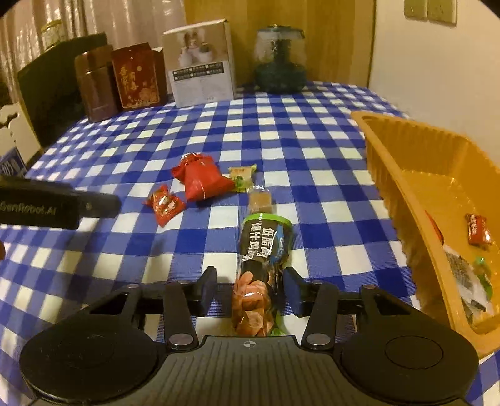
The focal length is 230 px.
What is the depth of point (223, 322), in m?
0.150
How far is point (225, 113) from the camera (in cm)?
41.3
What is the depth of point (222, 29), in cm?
35.1
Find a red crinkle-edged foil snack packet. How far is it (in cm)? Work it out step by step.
Position in the image: (165, 205)
Edge pixels: (154, 212), (175, 195)
Size in pixels = sqrt((175 - 154)^2 + (212 - 195)^2) = 27 px
True size ≈ 2.8 cm
Distance from the camera = focal length * true size / size in pixels = 230 * 2.8 / 27 = 23.9 cm
